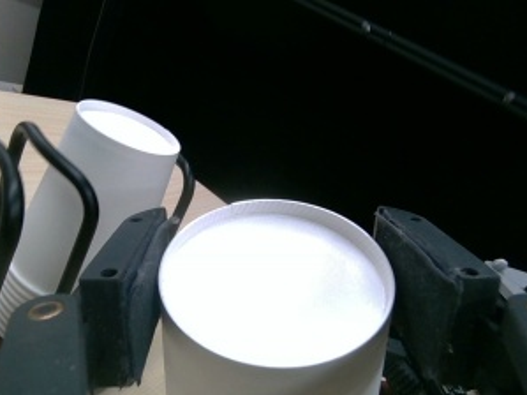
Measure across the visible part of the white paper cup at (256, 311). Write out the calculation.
Real size ≈ 4.8 cm
Edge pixels: (164, 311), (390, 311)
Size in pixels = 390 − 164 = 226 px
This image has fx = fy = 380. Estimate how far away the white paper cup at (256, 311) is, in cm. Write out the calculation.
Depth = focal length × real size / size in pixels = 380 × 4.8 / 226 = 8.1 cm
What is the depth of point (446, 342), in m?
0.07
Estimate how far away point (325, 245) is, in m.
0.10
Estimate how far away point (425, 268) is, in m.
0.08
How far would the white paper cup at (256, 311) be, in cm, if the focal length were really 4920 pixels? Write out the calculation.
Depth = focal length × real size / size in pixels = 4920 × 4.8 / 226 = 104.5 cm
